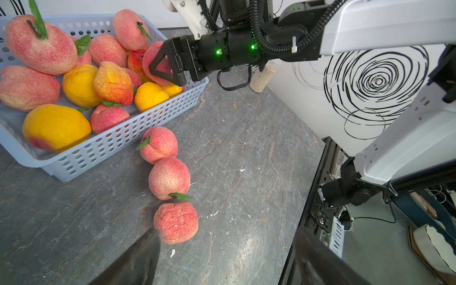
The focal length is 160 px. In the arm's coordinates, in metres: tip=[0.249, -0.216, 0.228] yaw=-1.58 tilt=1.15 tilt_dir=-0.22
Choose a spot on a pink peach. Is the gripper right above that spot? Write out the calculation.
Pink peach: pixel (148, 58)
Spot straight below the gripper: (168, 255)
Gap right in the image ~ -0.116 m
Gap up in the image ~ 0.291 m
Image right, in the arm's axes = (cos(yaw), sin(yaw)) = (cos(-1.58), sin(-1.58)) = (-0.009, -1.000)
Image up, in the arm's axes = (-sin(yaw), cos(yaw)) = (1.000, -0.009)
Move = gap right * image right + gap up * image up = -0.116 * (-0.009, -1.000) + 0.291 * (1.000, -0.009) = (0.292, 0.113) m
New position = tip + move = (0.249, -0.216) + (0.292, 0.113) = (0.541, -0.103) m
Length of the move = sqrt(0.292**2 + 0.113**2) = 0.313 m
Lined up (within 0.02 m)? 0.313 >= 0.02, so no
